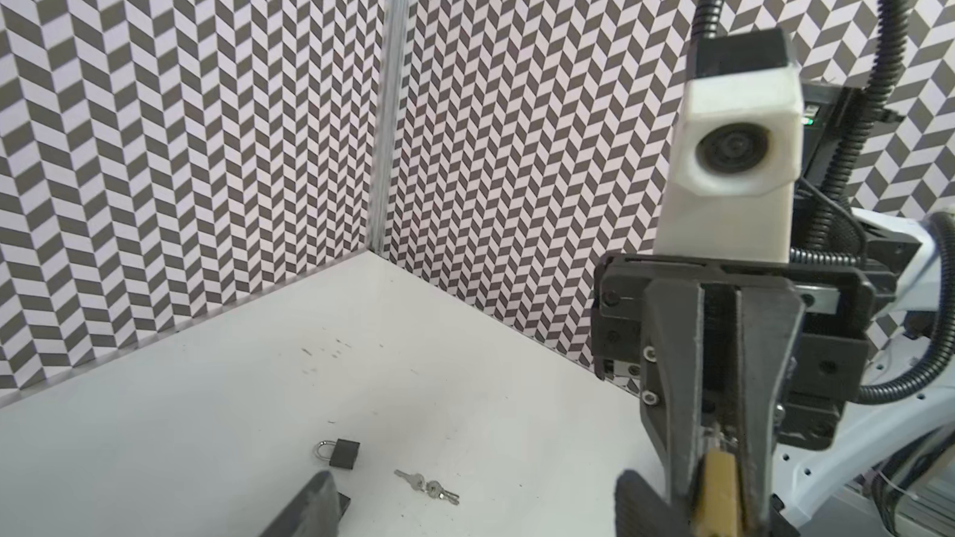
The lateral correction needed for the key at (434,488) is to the left.
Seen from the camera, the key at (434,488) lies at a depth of 49 centimetres.
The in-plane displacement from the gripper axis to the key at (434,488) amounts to 4 centimetres left and 36 centimetres down.
